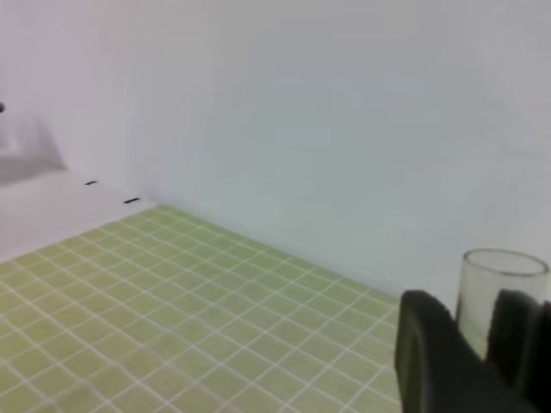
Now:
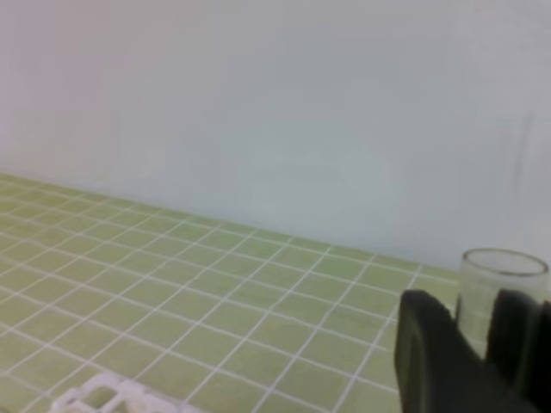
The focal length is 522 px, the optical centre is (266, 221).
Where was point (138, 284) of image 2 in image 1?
[343, 356]
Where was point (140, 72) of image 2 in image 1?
[348, 165]
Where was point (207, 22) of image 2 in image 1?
[425, 140]
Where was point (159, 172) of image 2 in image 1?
[343, 245]
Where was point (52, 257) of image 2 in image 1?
[262, 314]
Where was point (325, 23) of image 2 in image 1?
[543, 164]
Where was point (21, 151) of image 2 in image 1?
[213, 201]
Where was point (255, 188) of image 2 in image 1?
[437, 278]
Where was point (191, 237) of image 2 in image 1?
[375, 312]
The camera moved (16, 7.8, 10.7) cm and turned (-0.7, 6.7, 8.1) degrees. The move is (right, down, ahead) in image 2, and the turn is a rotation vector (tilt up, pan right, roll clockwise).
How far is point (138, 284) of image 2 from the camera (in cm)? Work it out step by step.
Match in image 1: (343, 356)
Lens distortion: small
With the camera's turn undone = (343, 356) rotated by (0.7, -6.7, -8.1) degrees = (299, 340)
Parallax in x = 299 - 138 = 161 px
Pixels from centre = 299 - 266 = 33 px
Depth = (focal length · move right - pixels from centre · move ahead) / parallax = (522 · 16 - 33 · 10.7) / 161 = (8352 - 353.1) / 161 = 7998.9 / 161 = 49.7 cm
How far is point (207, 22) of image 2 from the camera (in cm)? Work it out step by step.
Match in image 1: (425, 140)
Lens distortion: small
With the camera's turn undone = (425, 140) rotated by (0.7, -6.7, -8.1) degrees = (348, 119)
Parallax in x = 348 - 207 = 141 px
Pixels from centre = 348 - 266 = 82 px
Depth = (focal length · move right - pixels from centre · move ahead) / parallax = (522 · 16 - 82 · 10.7) / 141 = (8352 - 877.4) / 141 = 7474.6 / 141 = 53.0 cm
